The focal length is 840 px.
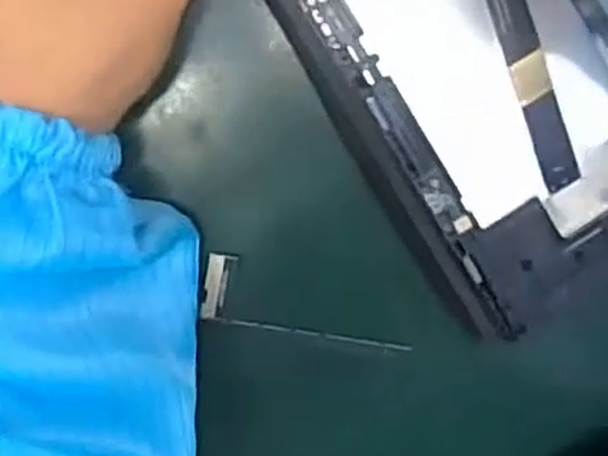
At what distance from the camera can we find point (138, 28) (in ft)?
0.835

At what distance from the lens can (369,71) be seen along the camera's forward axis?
28.6 cm

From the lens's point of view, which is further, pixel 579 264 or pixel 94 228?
pixel 579 264

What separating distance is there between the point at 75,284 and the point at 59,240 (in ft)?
0.105

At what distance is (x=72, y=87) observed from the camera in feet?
0.830

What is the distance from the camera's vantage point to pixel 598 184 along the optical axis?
304mm

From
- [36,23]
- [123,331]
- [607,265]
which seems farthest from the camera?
[607,265]

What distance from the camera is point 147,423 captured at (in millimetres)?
286

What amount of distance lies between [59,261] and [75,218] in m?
0.013

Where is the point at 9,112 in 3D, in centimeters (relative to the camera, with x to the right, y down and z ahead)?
(-8.3, -3.3, 24.5)

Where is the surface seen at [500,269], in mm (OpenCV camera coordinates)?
(71, 15, 300)

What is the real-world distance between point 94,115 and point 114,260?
0.045m

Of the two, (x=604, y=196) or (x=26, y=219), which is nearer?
(x=26, y=219)

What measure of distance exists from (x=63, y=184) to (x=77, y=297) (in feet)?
0.130

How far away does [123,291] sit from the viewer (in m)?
0.282

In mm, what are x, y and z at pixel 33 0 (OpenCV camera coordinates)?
(-74, -63, 237)

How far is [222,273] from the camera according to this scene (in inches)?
12.43

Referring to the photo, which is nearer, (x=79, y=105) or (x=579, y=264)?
(x=79, y=105)

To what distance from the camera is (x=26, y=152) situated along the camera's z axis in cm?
24.4

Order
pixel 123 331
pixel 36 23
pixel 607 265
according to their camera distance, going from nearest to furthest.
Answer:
pixel 36 23, pixel 123 331, pixel 607 265

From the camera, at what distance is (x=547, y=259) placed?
29.9cm
